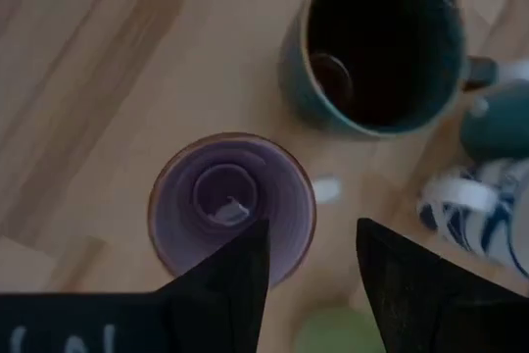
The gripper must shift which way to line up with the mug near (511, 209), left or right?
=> Right.
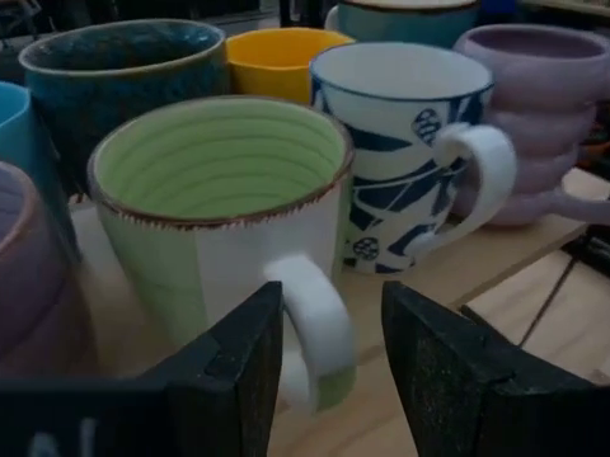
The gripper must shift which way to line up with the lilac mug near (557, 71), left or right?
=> Right.
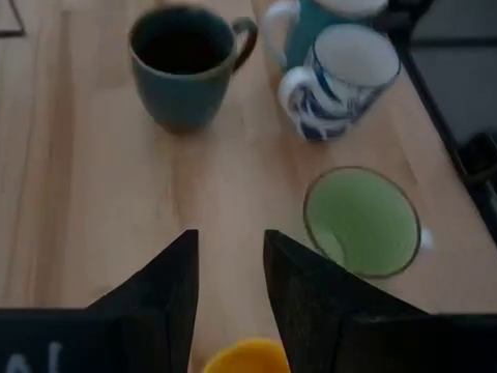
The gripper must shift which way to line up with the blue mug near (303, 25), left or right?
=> Right.
